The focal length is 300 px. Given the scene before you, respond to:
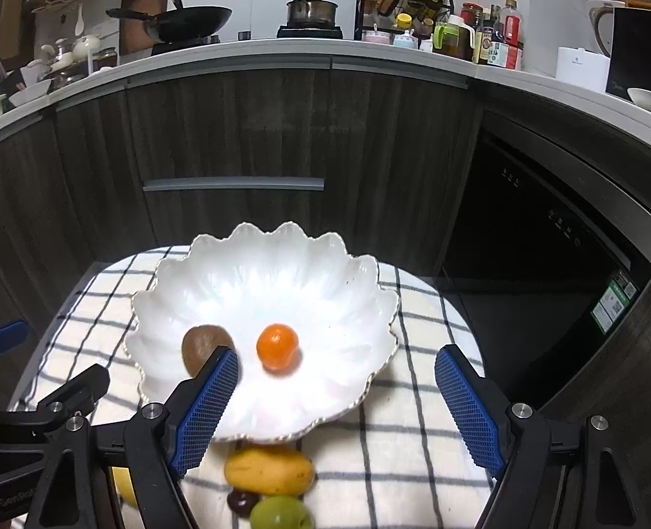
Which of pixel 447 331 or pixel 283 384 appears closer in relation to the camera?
pixel 283 384

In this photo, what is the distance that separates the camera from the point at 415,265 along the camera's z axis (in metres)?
1.013

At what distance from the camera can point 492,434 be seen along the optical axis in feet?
0.202

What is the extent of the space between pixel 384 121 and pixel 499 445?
2.573ft

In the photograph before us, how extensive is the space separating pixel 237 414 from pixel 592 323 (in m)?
0.481

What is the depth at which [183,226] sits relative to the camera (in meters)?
0.921

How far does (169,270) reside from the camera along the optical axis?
0.338 metres

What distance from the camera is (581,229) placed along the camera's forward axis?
33.9 cm

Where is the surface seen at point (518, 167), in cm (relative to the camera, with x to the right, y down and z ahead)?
(39.6, -20.3, 50.8)

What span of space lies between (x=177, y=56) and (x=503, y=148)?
828mm

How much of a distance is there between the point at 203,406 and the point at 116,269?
0.465 m

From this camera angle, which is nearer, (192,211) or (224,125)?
(224,125)

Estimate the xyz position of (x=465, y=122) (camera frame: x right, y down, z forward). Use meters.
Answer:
(0.379, -0.389, 0.694)

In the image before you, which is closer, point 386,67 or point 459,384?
point 459,384

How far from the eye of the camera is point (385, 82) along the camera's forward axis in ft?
2.121

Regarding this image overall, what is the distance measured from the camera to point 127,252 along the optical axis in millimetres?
994

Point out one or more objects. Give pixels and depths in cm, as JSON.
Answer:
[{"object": "green fruit", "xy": [281, 522], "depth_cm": 15.6}, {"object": "yellow mango", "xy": [269, 471], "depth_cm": 19.5}]

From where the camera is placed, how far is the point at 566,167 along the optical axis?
1.189ft
